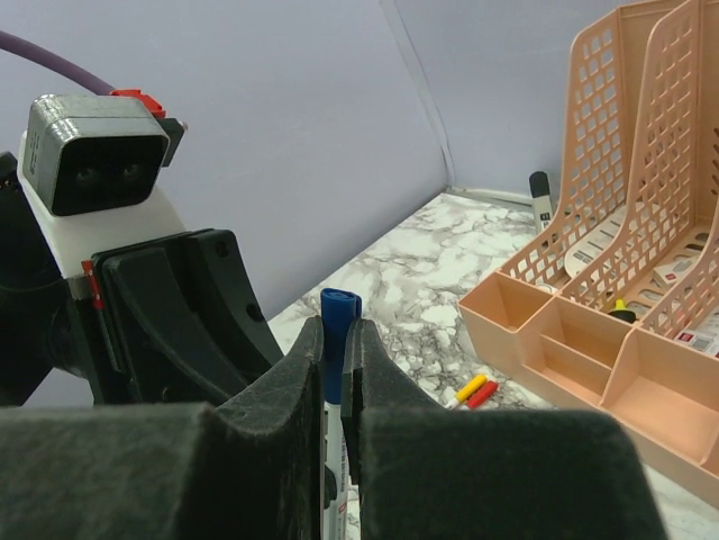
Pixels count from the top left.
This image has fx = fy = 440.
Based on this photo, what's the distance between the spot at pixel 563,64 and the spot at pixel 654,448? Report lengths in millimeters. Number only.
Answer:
469
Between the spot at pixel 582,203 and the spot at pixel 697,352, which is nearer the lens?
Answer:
spot at pixel 697,352
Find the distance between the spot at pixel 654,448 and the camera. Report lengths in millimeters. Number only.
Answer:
346
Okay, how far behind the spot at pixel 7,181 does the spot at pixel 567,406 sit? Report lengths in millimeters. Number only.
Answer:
216
